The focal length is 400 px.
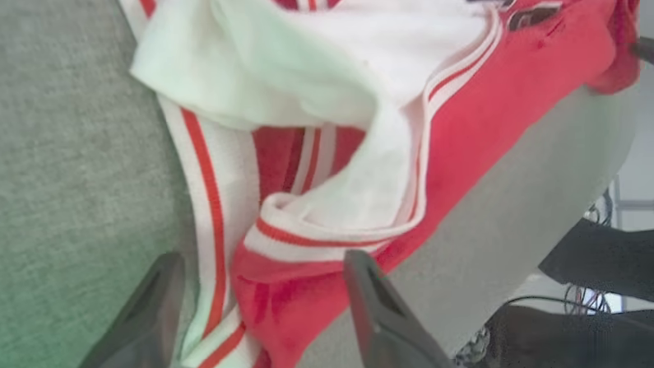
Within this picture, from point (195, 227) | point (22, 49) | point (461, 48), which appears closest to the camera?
point (22, 49)

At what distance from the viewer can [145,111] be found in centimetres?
8.7

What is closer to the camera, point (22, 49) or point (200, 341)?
point (22, 49)

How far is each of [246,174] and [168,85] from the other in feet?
0.098

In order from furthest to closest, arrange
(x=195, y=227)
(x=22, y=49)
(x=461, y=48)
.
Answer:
(x=461, y=48) → (x=195, y=227) → (x=22, y=49)

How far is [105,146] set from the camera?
0.082 meters

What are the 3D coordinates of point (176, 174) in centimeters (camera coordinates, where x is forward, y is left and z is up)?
(9.3, 3.6, 0.3)

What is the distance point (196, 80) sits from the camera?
88 mm

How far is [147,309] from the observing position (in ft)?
0.251

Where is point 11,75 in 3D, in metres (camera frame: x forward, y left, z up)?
(0.069, 0.061, 0.021)

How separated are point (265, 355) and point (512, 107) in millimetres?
170

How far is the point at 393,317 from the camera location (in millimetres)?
80

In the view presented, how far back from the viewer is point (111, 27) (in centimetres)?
8.1

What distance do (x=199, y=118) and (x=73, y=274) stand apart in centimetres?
4.6

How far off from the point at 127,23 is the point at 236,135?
0.117ft

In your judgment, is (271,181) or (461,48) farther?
(461,48)

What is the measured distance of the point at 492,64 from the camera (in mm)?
198

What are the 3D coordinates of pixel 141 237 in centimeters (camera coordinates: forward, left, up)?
(8.9, 4.4, -1.3)

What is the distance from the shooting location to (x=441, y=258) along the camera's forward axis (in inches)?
7.94

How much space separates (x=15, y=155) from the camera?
7.1 cm

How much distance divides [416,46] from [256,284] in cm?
9.5

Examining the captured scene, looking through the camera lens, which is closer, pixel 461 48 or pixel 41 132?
pixel 41 132
